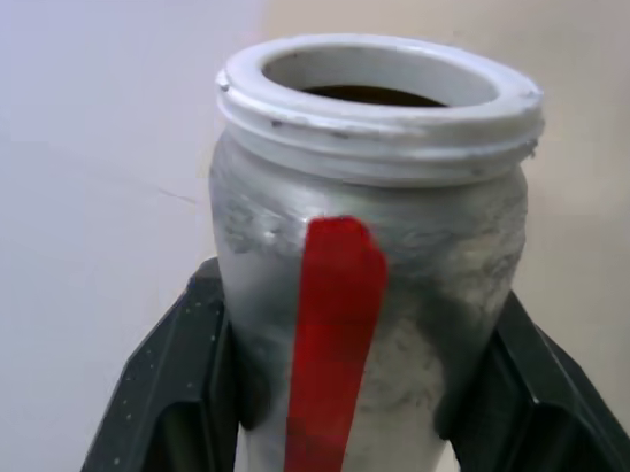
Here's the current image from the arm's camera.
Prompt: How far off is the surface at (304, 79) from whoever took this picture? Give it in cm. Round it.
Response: 7cm

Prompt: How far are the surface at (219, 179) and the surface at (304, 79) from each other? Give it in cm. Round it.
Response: 2cm

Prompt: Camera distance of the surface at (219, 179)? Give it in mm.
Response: 62mm

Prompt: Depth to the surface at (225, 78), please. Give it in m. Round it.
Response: 0.06m

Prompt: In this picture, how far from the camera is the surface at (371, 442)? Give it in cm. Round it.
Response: 7cm

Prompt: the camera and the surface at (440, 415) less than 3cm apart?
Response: no

